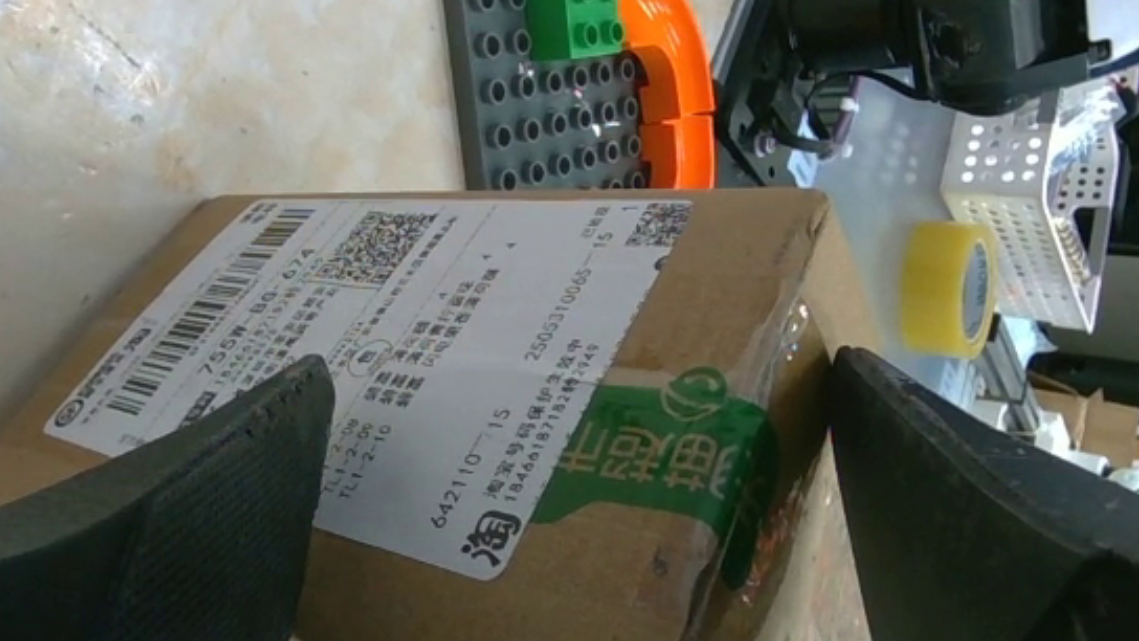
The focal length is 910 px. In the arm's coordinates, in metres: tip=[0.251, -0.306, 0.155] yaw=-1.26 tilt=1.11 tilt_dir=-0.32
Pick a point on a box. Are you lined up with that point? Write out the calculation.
Box: pixel (576, 340)
Where the gripper would land if it went straight down: (582, 373)
Gap right in the picture ≈ 0.002 m
Gap up in the picture ≈ 0.005 m
Picture right, in the arm's axes = (cos(yaw), sin(yaw)) = (cos(-1.26), sin(-1.26)) = (0.306, -0.952)
Picture up, in the arm's axes = (-sin(yaw), cos(yaw)) = (0.952, 0.306)
Move = gap right × picture right + gap up × picture up = 0.002 × (0.306, -0.952) + 0.005 × (0.952, 0.306) = (0.005, 0.000) m
Target = tip + move = (0.251, -0.306) + (0.005, 0.000) = (0.256, -0.306) m
Distance to move = √(0.005² + 0.000²) = 0.005 m
Lined up (within 0.02 m)? 0.005 < 0.02, so yes
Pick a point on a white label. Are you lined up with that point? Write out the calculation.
White label: pixel (459, 298)
Where the gripper would land if it went straight down: (582, 373)
Gap right in the picture ≈ 0.003 m
Gap up in the picture ≈ 0.010 m
Picture right, in the arm's axes = (cos(yaw), sin(yaw)) = (cos(-1.26), sin(-1.26)) = (0.306, -0.952)
Picture up, in the arm's axes = (-sin(yaw), cos(yaw)) = (0.952, 0.306)
Move = gap right × picture right + gap up × picture up = 0.003 × (0.306, -0.952) + 0.010 × (0.952, 0.306) = (0.010, 0.000) m
Target = tip + move = (0.251, -0.306) + (0.010, 0.000) = (0.261, -0.306) m
Distance to move = √(0.010² + 0.000²) = 0.010 m
Lined up (within 0.02 m)? 0.010 < 0.02, so yes
